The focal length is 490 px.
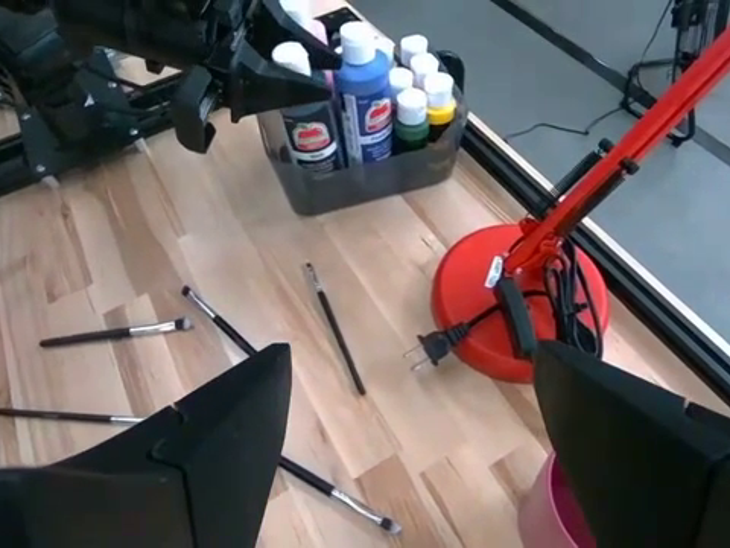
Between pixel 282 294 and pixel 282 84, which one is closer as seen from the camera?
pixel 282 84

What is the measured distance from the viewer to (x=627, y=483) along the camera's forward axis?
7.4 centimetres

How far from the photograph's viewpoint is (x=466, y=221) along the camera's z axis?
492mm

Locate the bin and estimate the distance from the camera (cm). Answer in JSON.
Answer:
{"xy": [365, 178], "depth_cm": 48.7}

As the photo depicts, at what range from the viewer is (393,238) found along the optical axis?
487mm

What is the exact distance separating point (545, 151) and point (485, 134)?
4.199ft

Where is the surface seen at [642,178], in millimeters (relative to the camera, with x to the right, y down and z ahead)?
(913, -313, 1597)

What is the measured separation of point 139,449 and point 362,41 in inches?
15.80

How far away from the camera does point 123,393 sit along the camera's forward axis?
417 mm

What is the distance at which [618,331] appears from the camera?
0.412m

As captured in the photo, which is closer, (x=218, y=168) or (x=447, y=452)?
(x=447, y=452)

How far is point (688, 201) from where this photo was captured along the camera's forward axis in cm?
153.2

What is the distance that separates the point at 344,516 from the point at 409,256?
23.3 cm

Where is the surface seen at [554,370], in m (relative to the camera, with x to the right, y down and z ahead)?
(0.037, 0.019, 0.095)

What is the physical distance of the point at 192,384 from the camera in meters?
0.417

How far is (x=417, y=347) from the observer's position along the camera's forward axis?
0.420 m

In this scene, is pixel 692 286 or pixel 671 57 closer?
pixel 692 286

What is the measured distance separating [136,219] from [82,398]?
195mm
